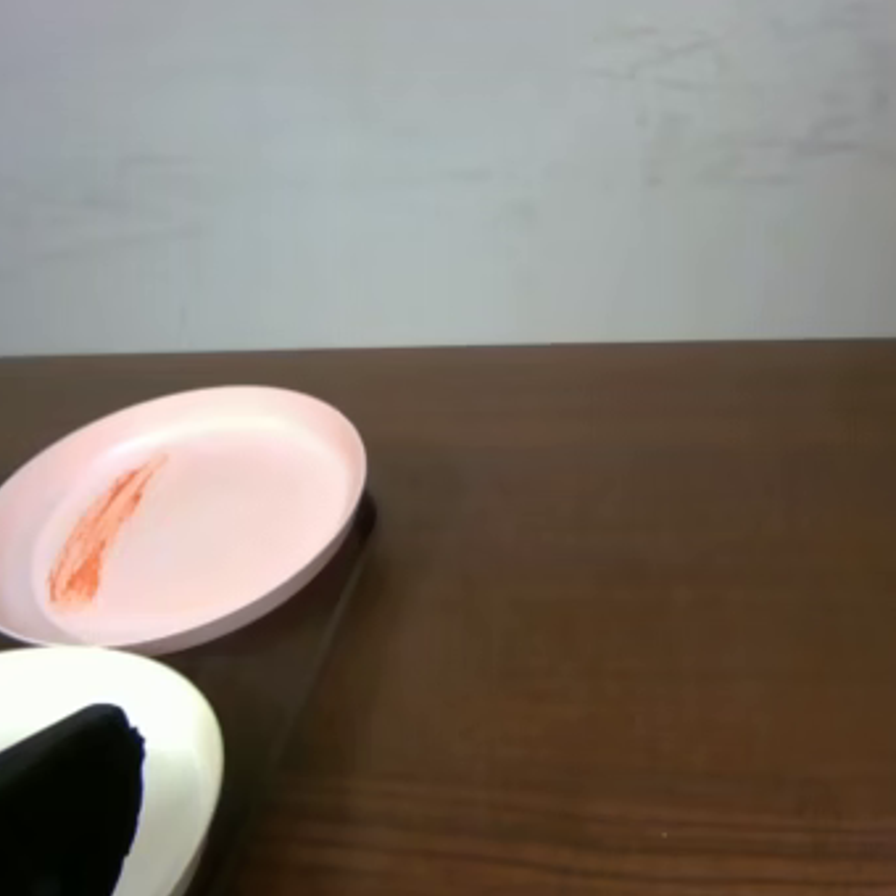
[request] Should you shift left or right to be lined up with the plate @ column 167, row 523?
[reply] left
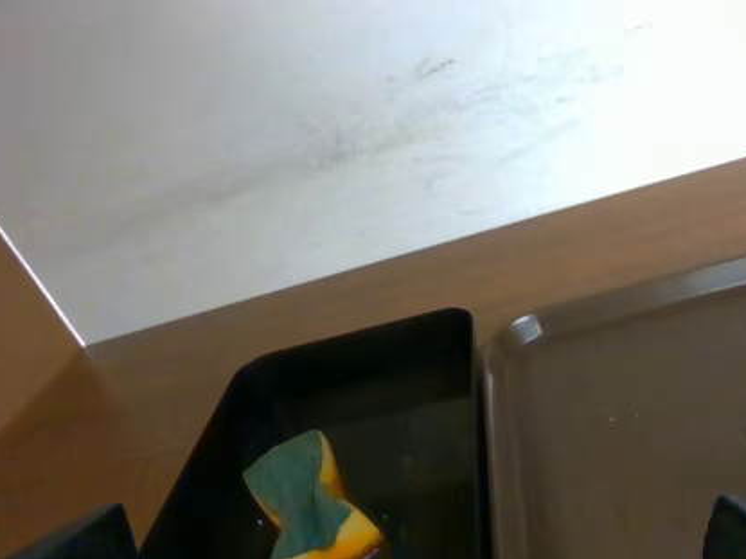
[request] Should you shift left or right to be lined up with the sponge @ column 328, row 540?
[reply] left
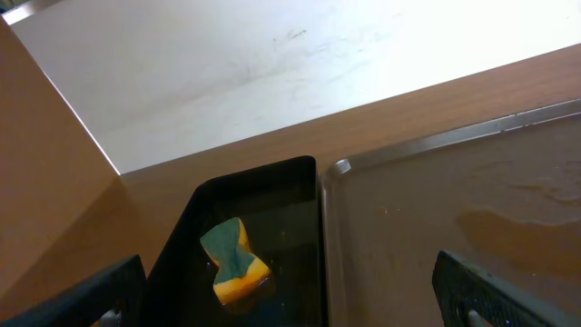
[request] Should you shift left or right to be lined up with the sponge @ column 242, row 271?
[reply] left
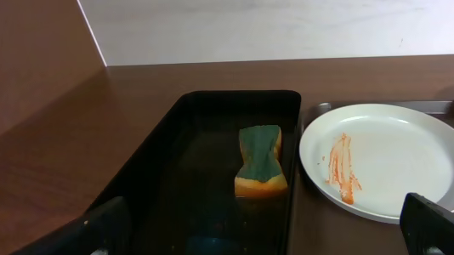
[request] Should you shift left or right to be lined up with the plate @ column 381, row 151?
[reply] right
